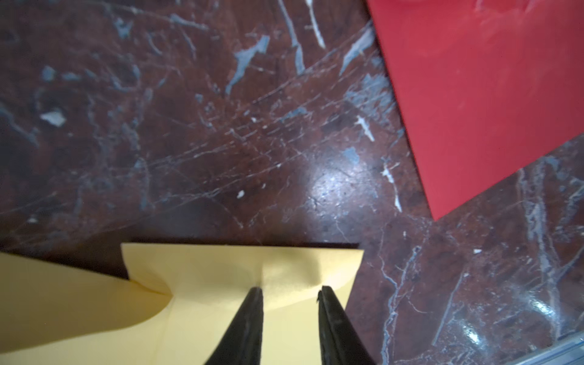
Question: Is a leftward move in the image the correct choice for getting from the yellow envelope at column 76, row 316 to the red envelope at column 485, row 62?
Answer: No.

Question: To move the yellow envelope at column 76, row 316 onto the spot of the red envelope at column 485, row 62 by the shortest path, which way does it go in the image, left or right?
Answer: Right.

